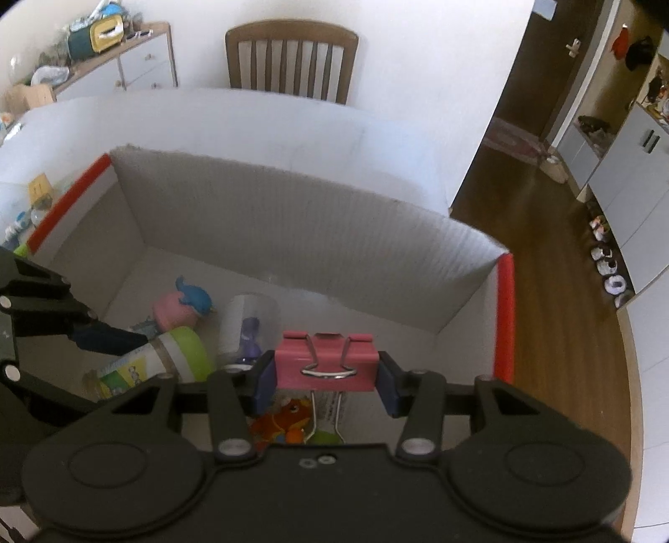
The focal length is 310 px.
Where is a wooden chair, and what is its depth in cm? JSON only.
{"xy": [293, 59], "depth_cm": 91.5}
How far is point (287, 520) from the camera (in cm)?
3.8
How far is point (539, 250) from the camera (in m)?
1.421
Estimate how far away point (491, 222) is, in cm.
148.6
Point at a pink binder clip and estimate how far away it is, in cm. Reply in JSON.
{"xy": [327, 361], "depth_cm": 13.3}
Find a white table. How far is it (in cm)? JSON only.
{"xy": [251, 121], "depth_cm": 39.8}
